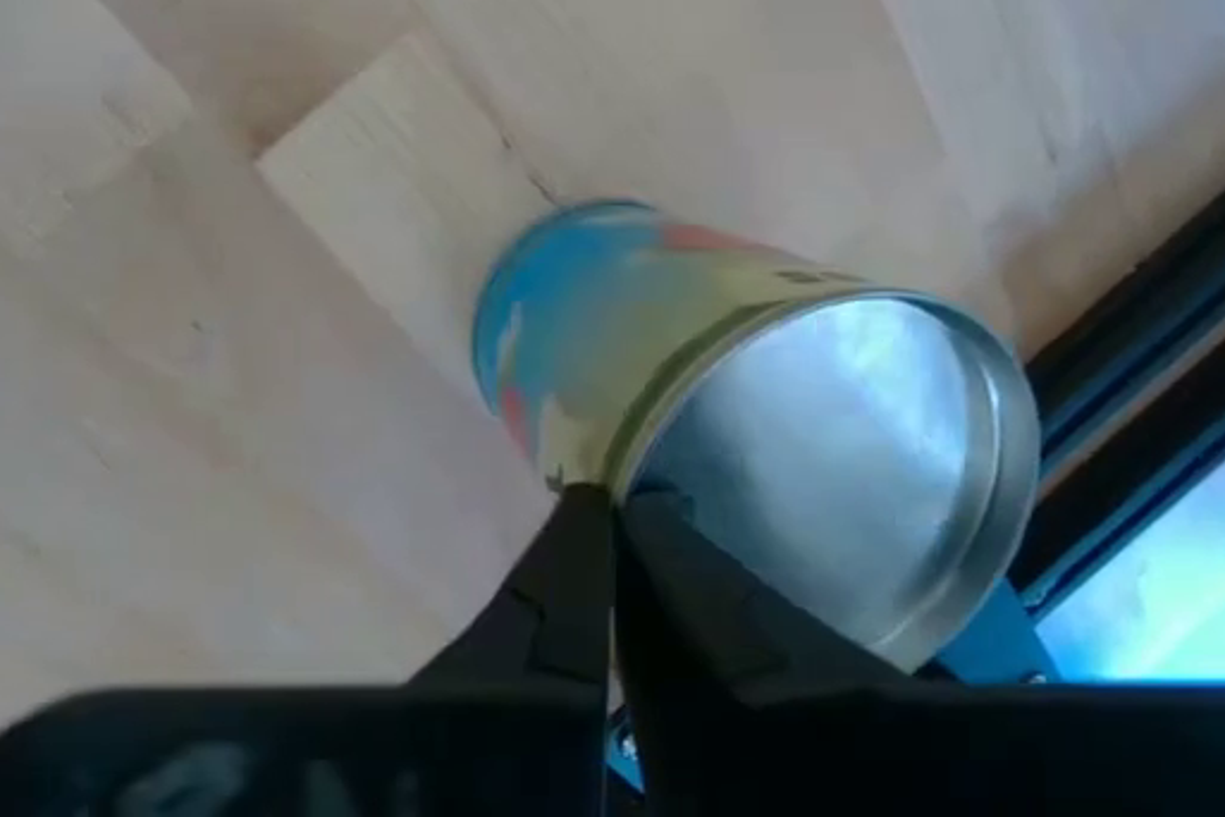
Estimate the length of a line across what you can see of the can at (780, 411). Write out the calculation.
Actual size ≈ 11.6 cm
Edges: (498, 265), (1020, 535)
Apparent size = sqrt((1020 - 498)^2 + (535 - 265)^2) = 588 px
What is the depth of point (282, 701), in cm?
3.3
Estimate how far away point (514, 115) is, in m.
0.17
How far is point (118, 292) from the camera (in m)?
0.16
